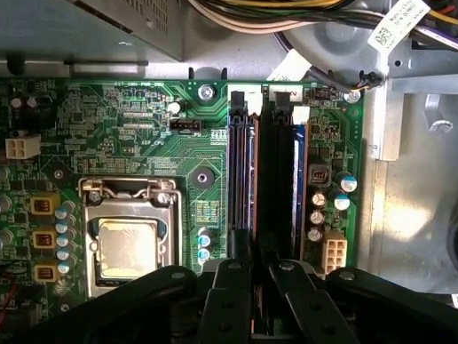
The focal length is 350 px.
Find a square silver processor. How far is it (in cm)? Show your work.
Position in the image: (128, 241)
Edges: (98, 249), (157, 249)
Size in the image = 157 − 98 = 59 px
Real size ≈ 3.0 cm
Distance from the camera = focal length × real size / size in the image = 350 × 3.0 / 59 = 17.8 cm
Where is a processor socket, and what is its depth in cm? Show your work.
Position in the image: (131, 214)
Edges: (85, 237), (181, 230)
Size in the image = √((181 − 85)² + (237 − 230)²) = 96 px
Real size ≈ 5.0 cm
Distance from the camera = focal length × real size / size in the image = 350 × 5.0 / 96 = 18.2 cm
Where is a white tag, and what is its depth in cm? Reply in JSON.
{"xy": [406, 14], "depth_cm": 14.2}
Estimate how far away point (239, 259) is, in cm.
12.8
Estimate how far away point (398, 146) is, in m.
0.181
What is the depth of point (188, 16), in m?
0.178
